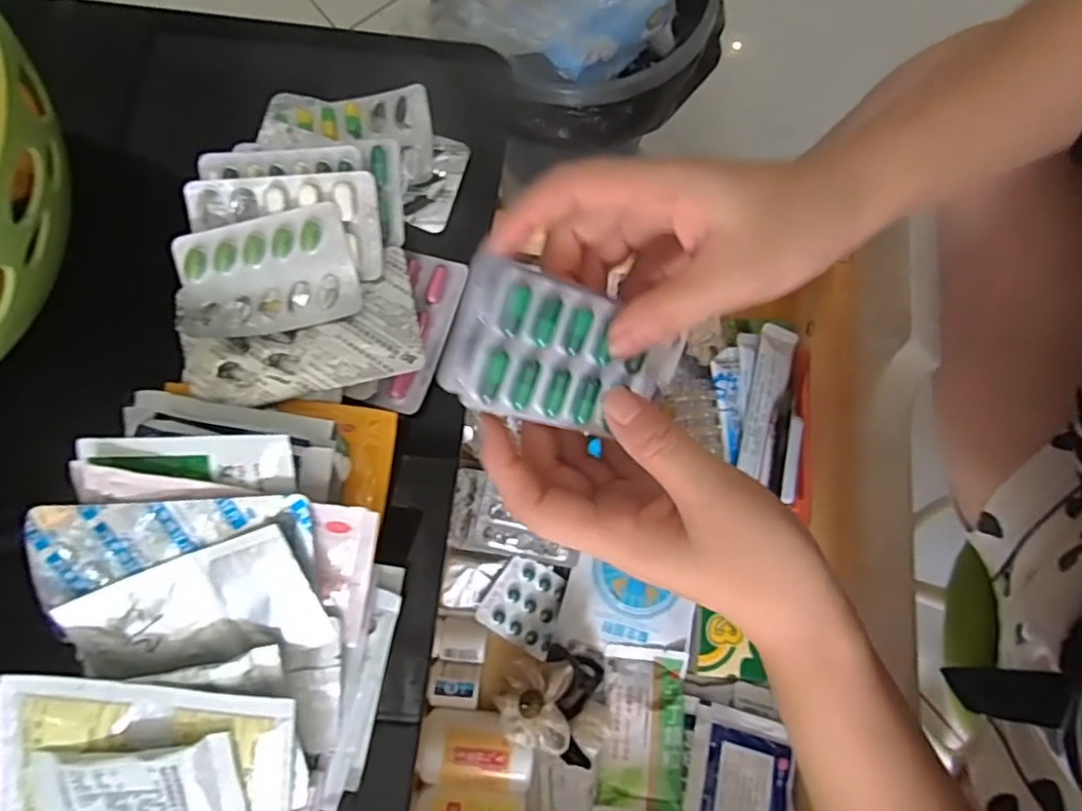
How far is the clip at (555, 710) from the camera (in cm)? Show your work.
Endpoints: (564, 652), (564, 763)
Physical size ≈ 7.4 cm
Size in the image = 763 - 652 = 111 px
Focal length ≈ 620 px
Distance from the camera = focal length × physical size / size in the image = 620 × 7.4 / 111 = 41.3 cm
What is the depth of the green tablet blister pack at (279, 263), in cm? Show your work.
Endpoints: (176, 300), (355, 256)
Physical size ≈ 8.6 cm
Size in the image = √((355 - 176)² + (300 - 256)²) = 184 px
Distance from the camera = focal length × physical size / size in the image = 620 × 8.6 / 184 = 29.0 cm
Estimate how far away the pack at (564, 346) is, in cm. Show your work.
Endpoints: (454, 319), (668, 383)
Physical size ≈ 9.0 cm
Size in the image = √((668 - 454)² + (383 - 319)²) = 223 px
Distance from the camera = focal length × physical size / size in the image = 620 × 9.0 / 223 = 25.0 cm
